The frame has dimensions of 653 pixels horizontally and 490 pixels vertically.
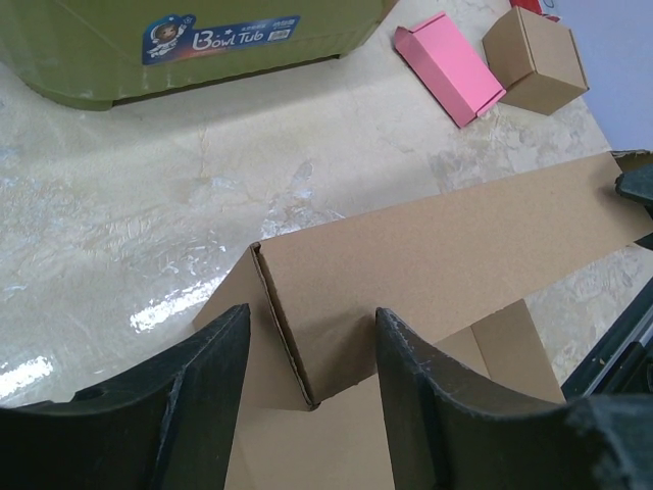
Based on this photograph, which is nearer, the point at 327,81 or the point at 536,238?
the point at 536,238

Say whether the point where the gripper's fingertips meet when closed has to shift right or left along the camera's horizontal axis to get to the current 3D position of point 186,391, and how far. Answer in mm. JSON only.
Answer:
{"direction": "left", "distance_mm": 22}

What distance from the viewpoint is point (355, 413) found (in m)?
0.33

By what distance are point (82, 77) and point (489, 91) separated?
0.43 metres

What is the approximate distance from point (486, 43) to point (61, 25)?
20.55 inches

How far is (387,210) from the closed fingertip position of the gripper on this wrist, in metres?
0.06

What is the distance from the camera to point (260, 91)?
1.226ft

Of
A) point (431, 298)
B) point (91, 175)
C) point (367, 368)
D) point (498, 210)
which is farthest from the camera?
point (91, 175)

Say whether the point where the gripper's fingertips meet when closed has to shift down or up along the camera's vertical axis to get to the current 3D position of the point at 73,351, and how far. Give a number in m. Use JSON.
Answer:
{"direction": "down", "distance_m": 0.043}

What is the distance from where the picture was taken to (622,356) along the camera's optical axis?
50.3cm

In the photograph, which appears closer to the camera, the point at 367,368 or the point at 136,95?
the point at 367,368

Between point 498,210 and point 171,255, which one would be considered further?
point 171,255

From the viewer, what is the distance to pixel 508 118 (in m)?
0.54

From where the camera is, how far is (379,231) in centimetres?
16.4

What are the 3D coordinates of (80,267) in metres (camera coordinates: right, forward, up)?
(-0.174, 0.271, -0.013)

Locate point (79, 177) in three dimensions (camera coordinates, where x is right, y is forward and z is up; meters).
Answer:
(-0.184, 0.286, 0.052)

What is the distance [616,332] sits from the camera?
0.51 meters

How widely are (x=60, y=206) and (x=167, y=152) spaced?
87 mm

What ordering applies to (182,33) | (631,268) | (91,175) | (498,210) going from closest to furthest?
(498,210) → (182,33) → (91,175) → (631,268)

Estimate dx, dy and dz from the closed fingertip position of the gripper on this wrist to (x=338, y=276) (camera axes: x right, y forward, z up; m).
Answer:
(0.010, 0.001, 0.014)

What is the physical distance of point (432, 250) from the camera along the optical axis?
172 mm

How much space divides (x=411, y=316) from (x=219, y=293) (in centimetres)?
9.7

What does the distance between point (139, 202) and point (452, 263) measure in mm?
239

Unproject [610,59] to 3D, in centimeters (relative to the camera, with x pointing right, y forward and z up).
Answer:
(44.7, 63.3, 30.3)

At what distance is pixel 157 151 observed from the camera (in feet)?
1.04

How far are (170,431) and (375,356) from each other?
8.4cm

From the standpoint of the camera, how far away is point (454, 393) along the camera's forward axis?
72mm
